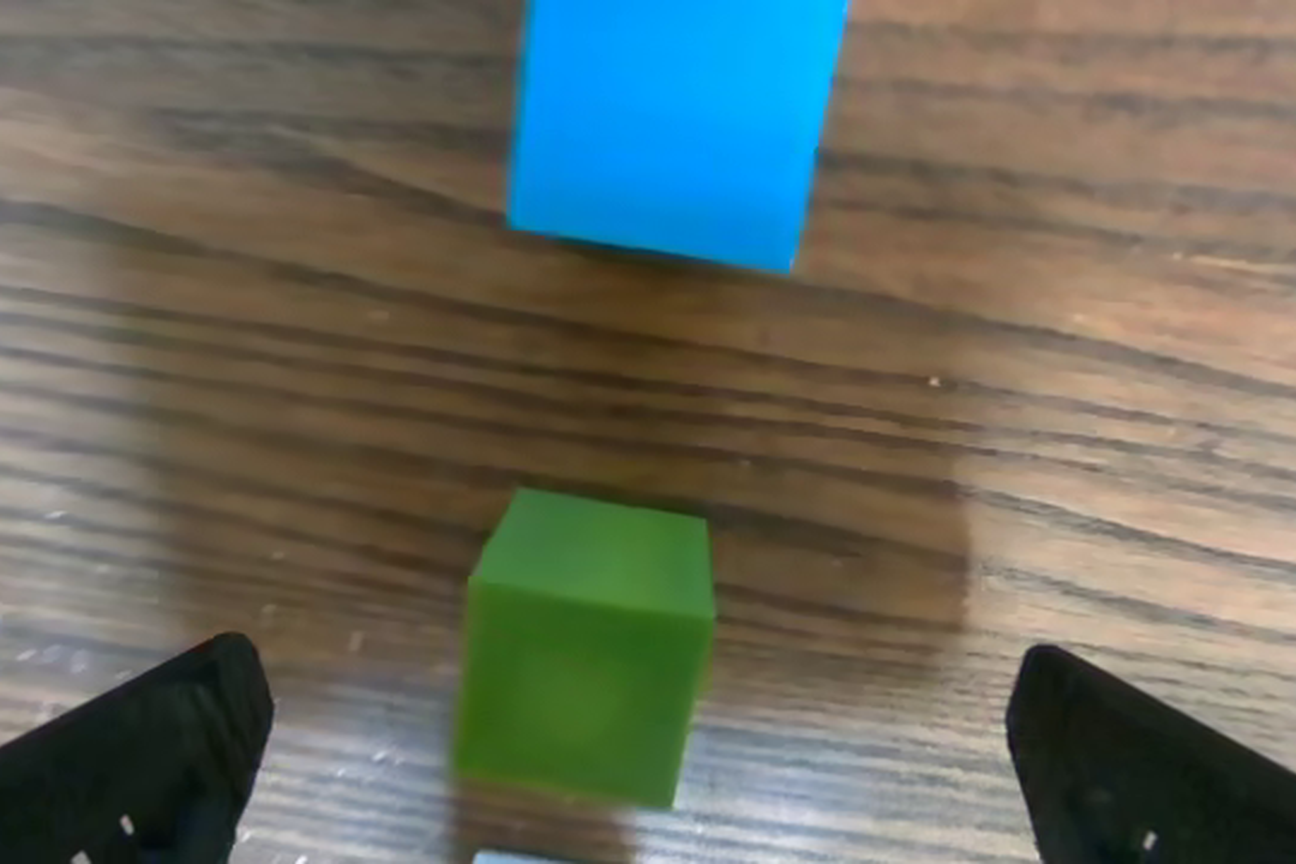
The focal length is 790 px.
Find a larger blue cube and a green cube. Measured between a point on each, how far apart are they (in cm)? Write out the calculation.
Larger blue cube: at (675, 87), depth ≈ 6.8 cm
Green cube: at (591, 603), depth ≈ 8.1 cm
Difference in the image plane ≈ 4.8 cm
Depth difference = 8.1 − 6.8 = 1.3 cm
Total distance = √(difference in the image plane² + depth difference²) = √(4.8² + 1.3²) = 5.0 cm
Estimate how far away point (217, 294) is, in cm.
10.0
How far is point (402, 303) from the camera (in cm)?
10.0
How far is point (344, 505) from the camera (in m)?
0.108
